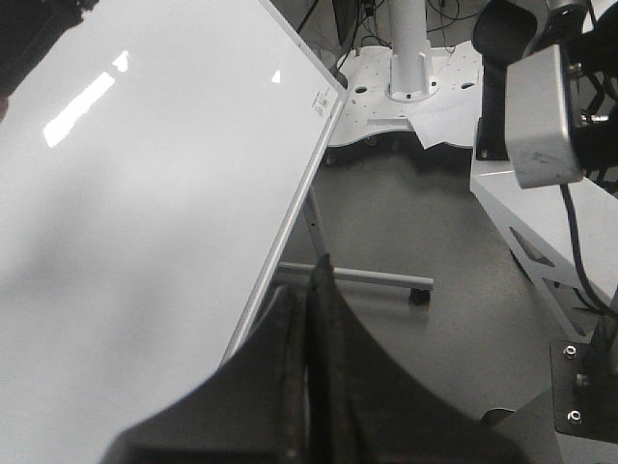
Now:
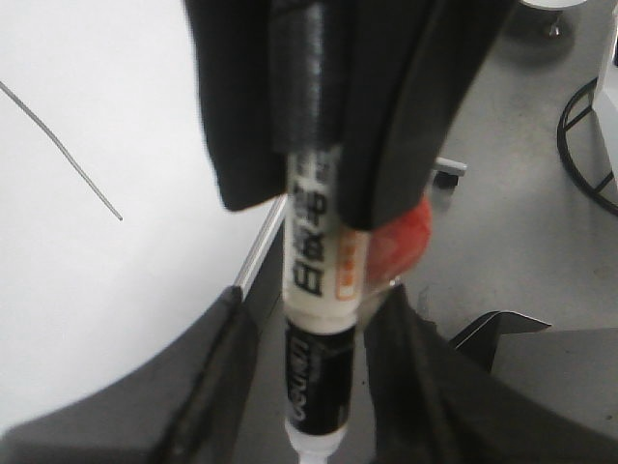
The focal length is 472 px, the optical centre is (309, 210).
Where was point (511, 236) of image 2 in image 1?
[488, 340]
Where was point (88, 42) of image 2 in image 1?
[109, 184]
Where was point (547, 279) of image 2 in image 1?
[530, 377]
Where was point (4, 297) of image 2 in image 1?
[43, 367]
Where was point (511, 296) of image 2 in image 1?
[500, 398]
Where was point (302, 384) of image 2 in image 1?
moved
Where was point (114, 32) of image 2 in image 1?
[126, 177]
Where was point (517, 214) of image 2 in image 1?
[489, 318]
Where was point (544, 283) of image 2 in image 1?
[528, 381]
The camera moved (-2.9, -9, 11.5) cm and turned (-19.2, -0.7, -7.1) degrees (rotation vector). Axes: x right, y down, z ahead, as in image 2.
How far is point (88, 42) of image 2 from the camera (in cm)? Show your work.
Same point in image 1: (109, 184)
Lens distortion: small
Without the rotation = (109, 184) rotated by (19.2, 0.7, 7.1) degrees = (114, -11)
Parallax in y = -11 − 42 = -53 px
Pixels from centre = -11 − 210 = -221 px
Depth = (focal length × move down − pixels from centre × move ahead) / parallax = (472 × (-9) − (-221) × 11.5) / (-53) = (-4248 − (-2541.5)) / (-53) = -1706.5 / (-53) = 32.2 cm
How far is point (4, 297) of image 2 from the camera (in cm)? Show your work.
Same point in image 1: (43, 367)
Lens distortion: small
Without the rotation = (43, 367) rotated by (19.2, 0.7, 7.1) degrees = (54, 172)
Parallax in y = 172 − 297 = -125 px
Pixels from centre = 172 − 210 = -38 px
Depth = (focal length × move down − pixels from centre × move ahead) / parallax = (472 × (-9) − (-38) × 11.5) / (-125) = (-4248 − (-437)) / (-125) = -3811 / (-125) = 30.5 cm
